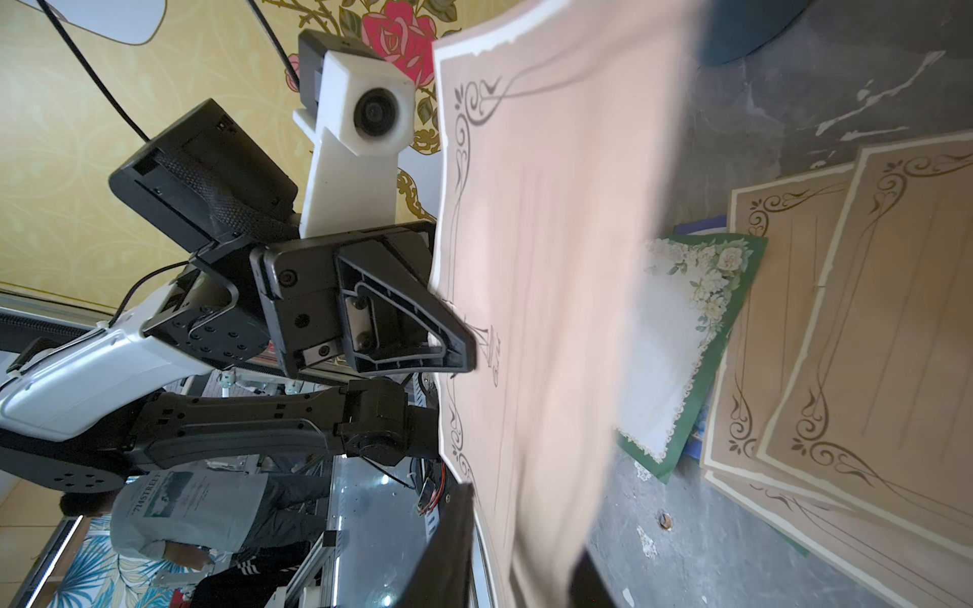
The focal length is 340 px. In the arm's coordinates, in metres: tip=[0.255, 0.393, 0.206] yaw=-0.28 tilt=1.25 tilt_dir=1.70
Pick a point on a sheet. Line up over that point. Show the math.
Sheet: pixel (869, 427)
Spot straight below the gripper: (762, 530)
Offset right in the picture ≈ 0.067 m
Offset up in the picture ≈ 0.036 m
Picture right, in the arm's axes = (cos(yaw), sin(yaw)) = (cos(-0.28), sin(-0.28)) = (0.961, -0.276)
Picture up, in the arm's axes = (-sin(yaw), cos(yaw)) = (0.276, 0.961)
Move = offset right × picture right + offset up × picture up = 0.067 × (0.961, -0.276) + 0.036 × (0.276, 0.961) = (0.074, 0.016) m
New position = tip + move = (0.255, 0.393) + (0.074, 0.016) = (0.329, 0.409) m
Distance to move = √(0.074² + 0.016²) = 0.076 m
Lined up already (within 0.02 m)? 0.076 ≥ 0.02, so no
